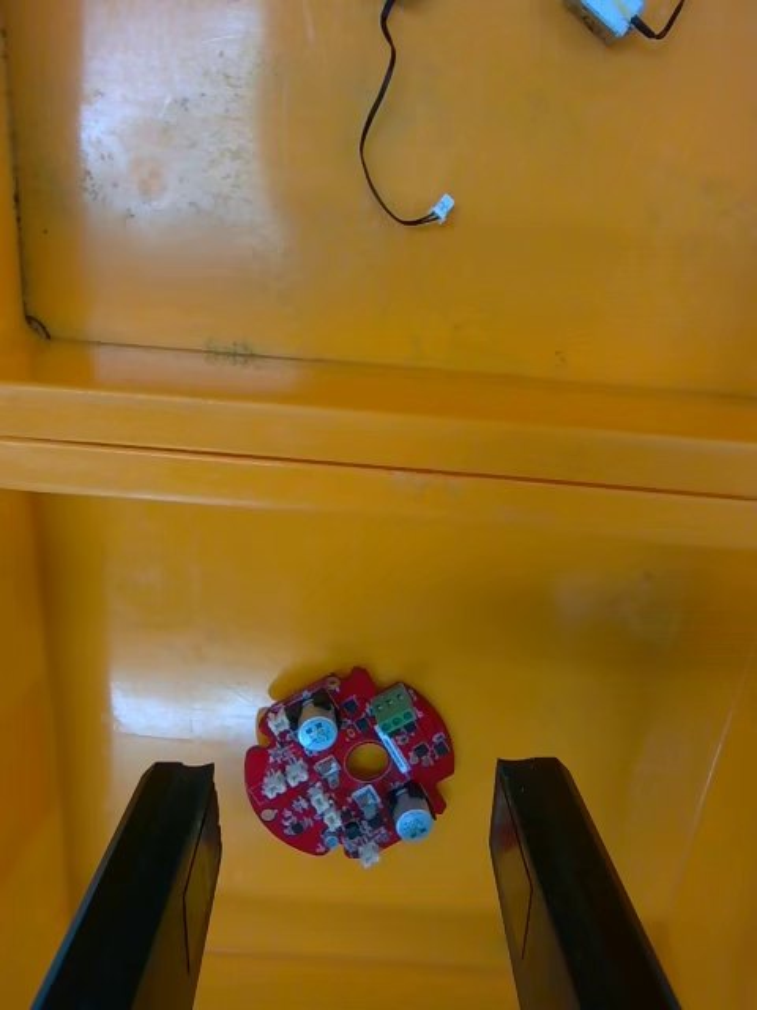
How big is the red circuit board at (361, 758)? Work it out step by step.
Physical size ≈ 9.1 cm
Edge pixels: (259, 816), (439, 715)
Size in pixels = sqrt((439 - 259)^2 + (816 - 715)^2) = 206 px
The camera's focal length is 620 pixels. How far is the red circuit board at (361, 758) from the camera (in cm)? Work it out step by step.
Distance = focal length * physical size / size in pixels = 620 * 9.1 / 206 = 27.4 cm
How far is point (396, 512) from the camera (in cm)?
17.4
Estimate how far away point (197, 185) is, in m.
0.21
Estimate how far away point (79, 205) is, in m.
0.21
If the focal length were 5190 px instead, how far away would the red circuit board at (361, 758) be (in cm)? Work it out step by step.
Distance = focal length * physical size / size in pixels = 5190 * 9.1 / 206 = 229.3 cm
